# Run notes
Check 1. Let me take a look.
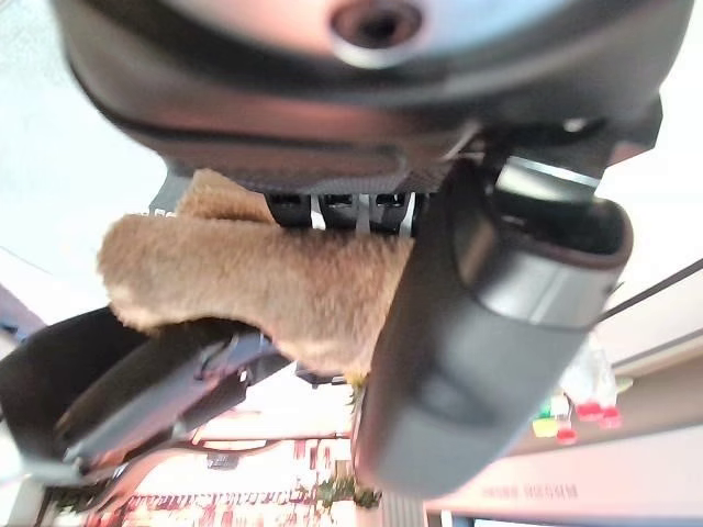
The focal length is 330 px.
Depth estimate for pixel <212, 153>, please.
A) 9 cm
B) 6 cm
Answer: B)
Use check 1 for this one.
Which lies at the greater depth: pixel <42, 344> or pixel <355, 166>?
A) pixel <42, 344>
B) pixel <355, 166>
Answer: A)
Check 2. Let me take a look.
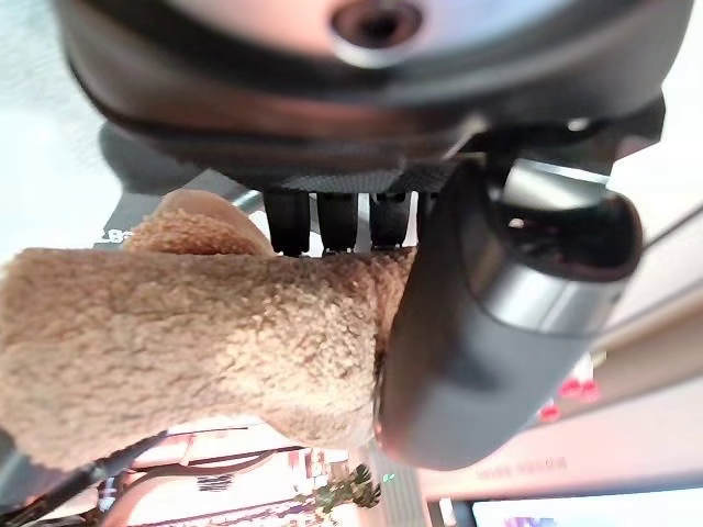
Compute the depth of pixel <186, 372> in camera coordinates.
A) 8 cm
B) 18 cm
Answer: A)
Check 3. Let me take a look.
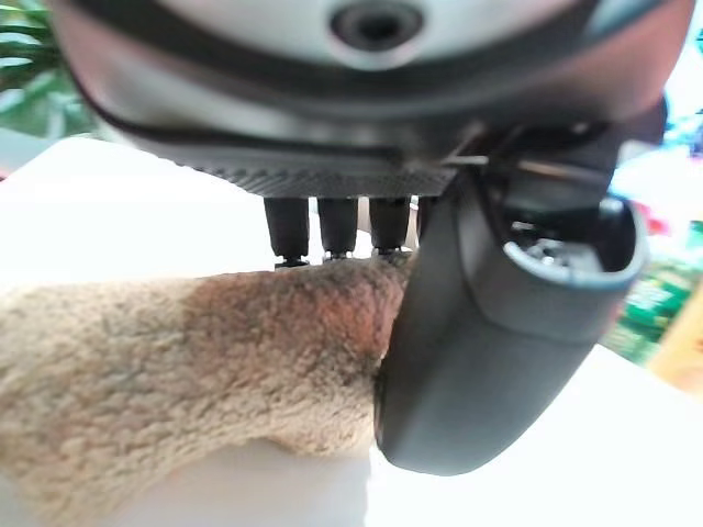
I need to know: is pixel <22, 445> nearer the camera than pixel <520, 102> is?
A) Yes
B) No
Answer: B)
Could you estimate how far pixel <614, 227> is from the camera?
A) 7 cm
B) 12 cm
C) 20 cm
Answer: A)
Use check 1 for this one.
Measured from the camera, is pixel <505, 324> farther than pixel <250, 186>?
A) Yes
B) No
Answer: B)
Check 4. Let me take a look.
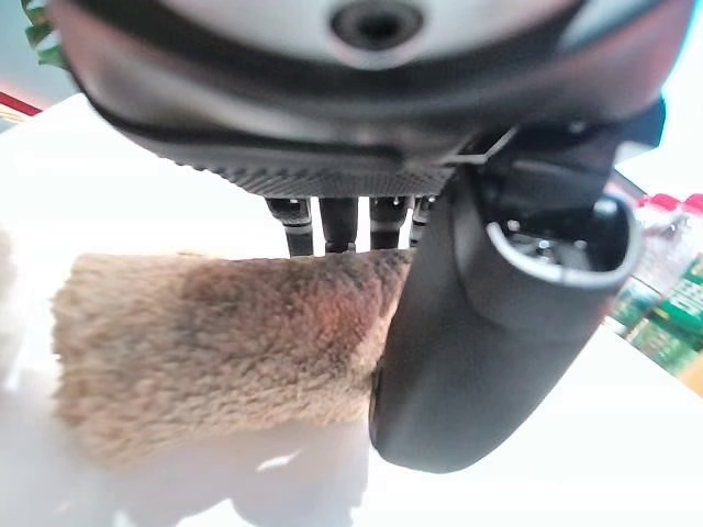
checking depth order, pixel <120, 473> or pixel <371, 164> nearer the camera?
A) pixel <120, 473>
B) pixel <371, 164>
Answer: B)
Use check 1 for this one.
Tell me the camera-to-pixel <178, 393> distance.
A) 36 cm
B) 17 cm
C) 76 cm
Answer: B)
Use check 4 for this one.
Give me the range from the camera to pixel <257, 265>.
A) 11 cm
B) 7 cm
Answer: A)
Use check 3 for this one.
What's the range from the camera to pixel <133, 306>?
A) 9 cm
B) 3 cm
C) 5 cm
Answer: A)
